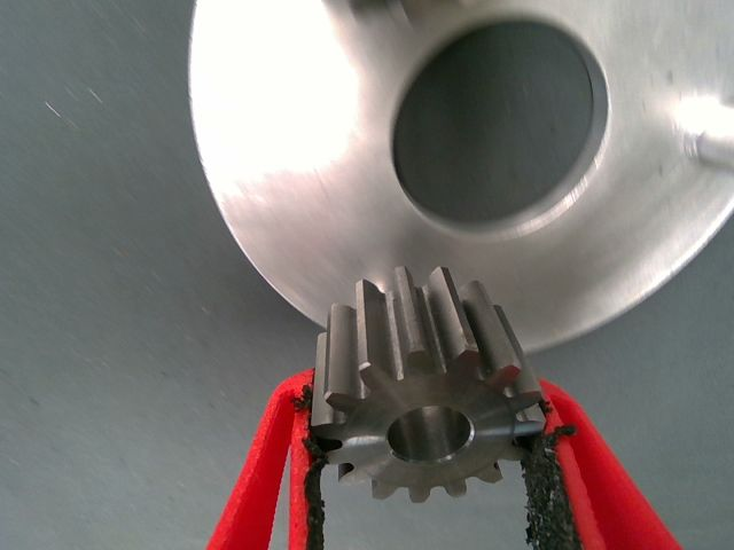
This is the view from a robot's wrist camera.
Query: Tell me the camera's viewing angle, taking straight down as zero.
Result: 31 deg
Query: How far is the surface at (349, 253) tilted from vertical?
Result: 89 deg
